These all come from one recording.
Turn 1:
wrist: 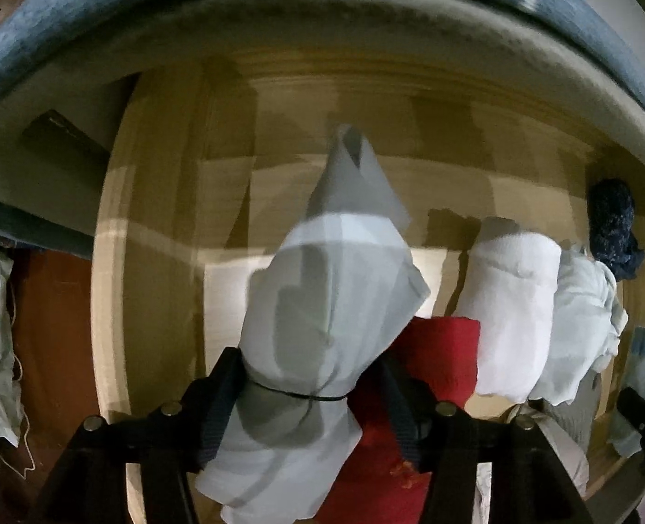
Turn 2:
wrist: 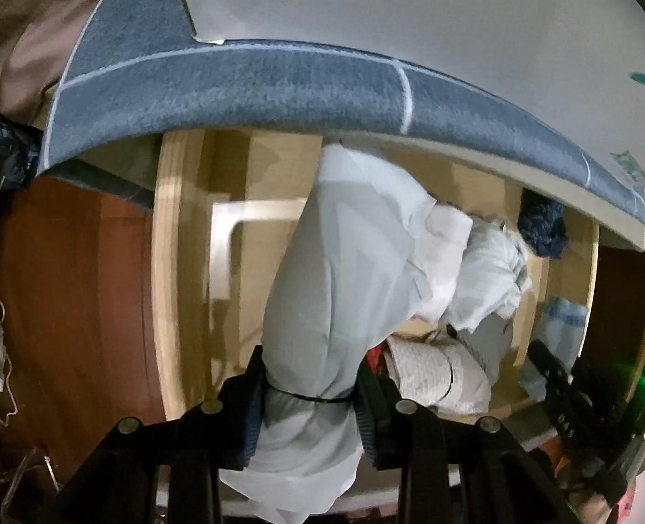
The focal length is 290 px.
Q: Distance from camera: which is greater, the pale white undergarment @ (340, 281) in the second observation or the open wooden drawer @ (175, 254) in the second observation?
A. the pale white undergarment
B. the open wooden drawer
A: B
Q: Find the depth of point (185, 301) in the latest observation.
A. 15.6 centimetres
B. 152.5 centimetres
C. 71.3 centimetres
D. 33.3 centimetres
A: A
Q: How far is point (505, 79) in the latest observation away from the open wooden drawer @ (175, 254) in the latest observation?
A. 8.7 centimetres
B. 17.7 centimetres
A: B
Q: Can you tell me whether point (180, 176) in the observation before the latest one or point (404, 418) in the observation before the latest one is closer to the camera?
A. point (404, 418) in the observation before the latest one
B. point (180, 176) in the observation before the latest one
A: A
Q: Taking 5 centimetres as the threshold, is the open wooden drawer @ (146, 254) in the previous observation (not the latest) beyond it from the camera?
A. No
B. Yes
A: B
